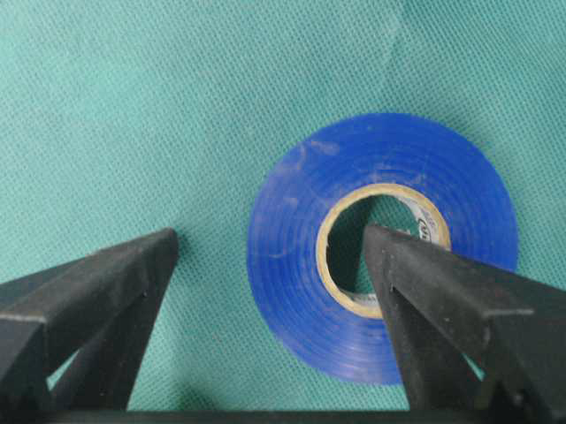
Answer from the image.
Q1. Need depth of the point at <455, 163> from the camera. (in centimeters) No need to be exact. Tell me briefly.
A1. The range from the camera to the point at <455, 163> is 15 cm.

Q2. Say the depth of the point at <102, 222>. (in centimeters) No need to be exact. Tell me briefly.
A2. Measured from the camera, the point at <102, 222> is 16 cm away.

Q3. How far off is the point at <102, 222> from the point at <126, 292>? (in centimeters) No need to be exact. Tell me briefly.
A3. As the crow flies, the point at <126, 292> to the point at <102, 222> is 4 cm.

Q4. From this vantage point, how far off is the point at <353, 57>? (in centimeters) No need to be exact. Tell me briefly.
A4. The range from the camera to the point at <353, 57> is 16 cm.

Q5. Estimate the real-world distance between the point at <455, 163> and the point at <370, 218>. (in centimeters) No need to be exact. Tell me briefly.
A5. The straight-line distance between the point at <455, 163> and the point at <370, 218> is 3 cm.

